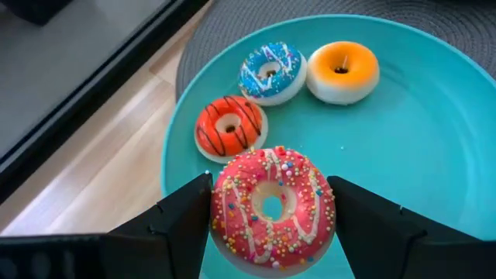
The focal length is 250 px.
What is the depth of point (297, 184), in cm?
9.2
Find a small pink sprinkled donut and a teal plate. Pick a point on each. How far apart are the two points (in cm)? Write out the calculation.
Small pink sprinkled donut: pixel (273, 248), depth ≈ 8.1 cm
Teal plate: pixel (405, 142), depth ≈ 15.6 cm
Difference across the image ≈ 9.6 cm
Depth difference = 15.6 − 8.1 = 7.5 cm
Distance = √(difference across the image² + depth difference²) = √(9.6² + 7.5²) = 12.2 cm
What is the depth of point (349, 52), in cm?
17.2
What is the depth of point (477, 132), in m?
0.141
